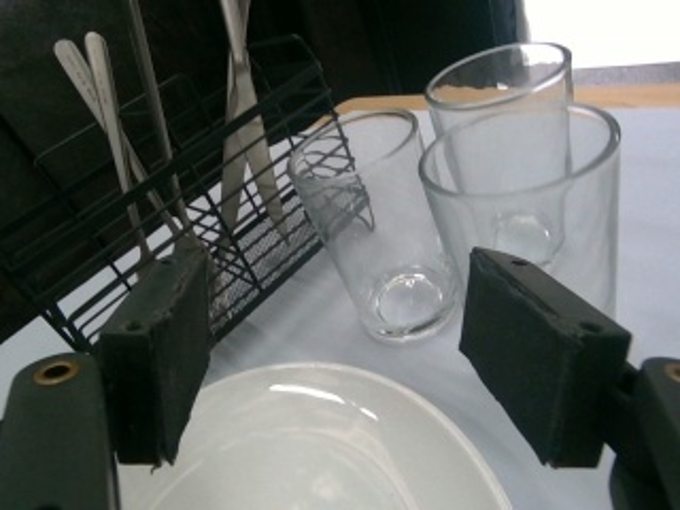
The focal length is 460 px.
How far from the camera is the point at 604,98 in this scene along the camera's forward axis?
42.2 centimetres

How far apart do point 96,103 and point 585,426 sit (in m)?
0.279

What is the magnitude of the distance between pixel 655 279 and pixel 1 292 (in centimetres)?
115.6

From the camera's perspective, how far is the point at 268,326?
0.994 ft

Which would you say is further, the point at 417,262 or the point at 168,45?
the point at 168,45

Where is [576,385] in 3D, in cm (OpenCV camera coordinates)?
(3.5, 2.0, 7.2)

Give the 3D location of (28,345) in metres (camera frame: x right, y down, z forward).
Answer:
(-0.275, 0.080, 0.382)

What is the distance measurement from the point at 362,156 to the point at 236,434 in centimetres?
15.8

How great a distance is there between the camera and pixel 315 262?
0.339m

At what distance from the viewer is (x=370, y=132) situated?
0.236 metres

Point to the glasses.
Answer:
[400, 224]

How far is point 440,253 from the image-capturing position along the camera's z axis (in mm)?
225

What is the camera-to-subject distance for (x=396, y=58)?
1453mm

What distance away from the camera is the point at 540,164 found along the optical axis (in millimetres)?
205

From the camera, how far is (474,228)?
0.157 m

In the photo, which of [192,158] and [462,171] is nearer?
[462,171]

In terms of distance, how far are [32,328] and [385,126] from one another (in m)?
0.376

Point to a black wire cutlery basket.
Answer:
[166,213]
